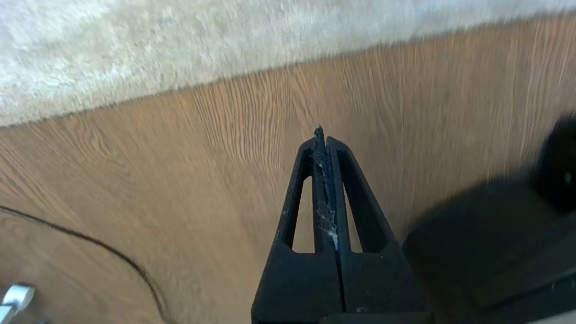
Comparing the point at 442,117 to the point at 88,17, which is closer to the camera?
the point at 88,17

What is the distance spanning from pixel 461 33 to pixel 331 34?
147mm

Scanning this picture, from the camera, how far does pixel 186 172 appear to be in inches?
20.00

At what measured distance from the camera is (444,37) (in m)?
0.38

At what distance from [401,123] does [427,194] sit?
14.6cm

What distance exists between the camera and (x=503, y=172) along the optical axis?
499mm

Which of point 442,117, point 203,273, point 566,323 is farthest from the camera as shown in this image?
point 203,273

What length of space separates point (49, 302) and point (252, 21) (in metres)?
0.76

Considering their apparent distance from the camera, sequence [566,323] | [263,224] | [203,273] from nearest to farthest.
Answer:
[566,323], [263,224], [203,273]

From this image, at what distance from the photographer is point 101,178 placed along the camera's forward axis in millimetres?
518

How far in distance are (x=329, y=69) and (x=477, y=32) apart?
16.9cm

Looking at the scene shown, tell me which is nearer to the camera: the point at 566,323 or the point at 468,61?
the point at 566,323

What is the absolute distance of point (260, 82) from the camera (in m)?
0.42

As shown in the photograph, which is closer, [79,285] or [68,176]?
[68,176]

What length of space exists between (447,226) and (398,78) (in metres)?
0.22

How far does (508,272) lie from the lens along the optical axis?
1.059ft

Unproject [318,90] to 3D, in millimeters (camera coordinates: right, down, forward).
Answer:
(39, -89, 424)

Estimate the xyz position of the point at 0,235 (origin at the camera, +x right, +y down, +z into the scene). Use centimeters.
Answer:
(-50.8, 13.1, 60.3)

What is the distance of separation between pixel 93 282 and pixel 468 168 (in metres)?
0.73

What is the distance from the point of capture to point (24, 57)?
0.39 meters

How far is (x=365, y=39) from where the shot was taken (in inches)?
14.86

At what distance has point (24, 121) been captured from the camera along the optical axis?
1.477 ft

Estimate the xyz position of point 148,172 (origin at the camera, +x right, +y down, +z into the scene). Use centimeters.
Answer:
(-20.8, 1.6, 50.8)
